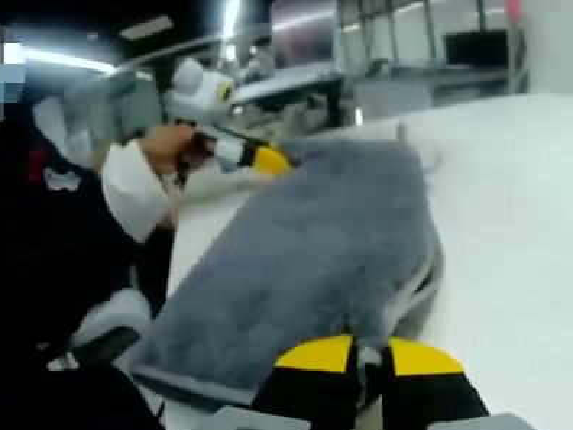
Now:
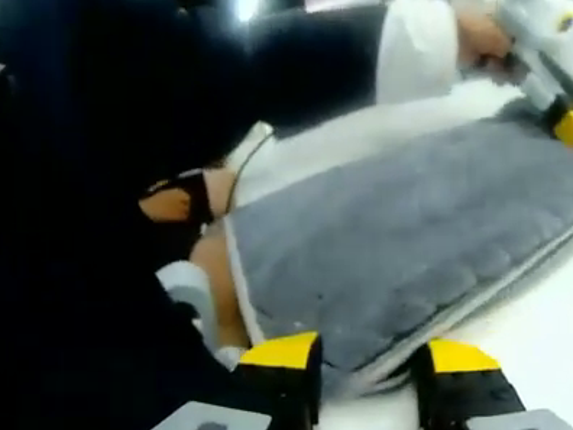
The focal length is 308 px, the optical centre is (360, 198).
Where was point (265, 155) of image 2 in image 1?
hidden
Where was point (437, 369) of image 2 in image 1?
on the gripper
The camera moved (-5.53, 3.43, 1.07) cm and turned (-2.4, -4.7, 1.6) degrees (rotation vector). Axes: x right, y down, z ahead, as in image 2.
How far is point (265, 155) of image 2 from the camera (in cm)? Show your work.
Match in image 1: hidden, so can't triangulate
Depth by eye ≈ 46.7 cm
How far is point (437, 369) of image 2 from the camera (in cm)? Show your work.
Match in image 1: it moves with the camera, so can't triangulate
Depth by eye ≈ 8.2 cm
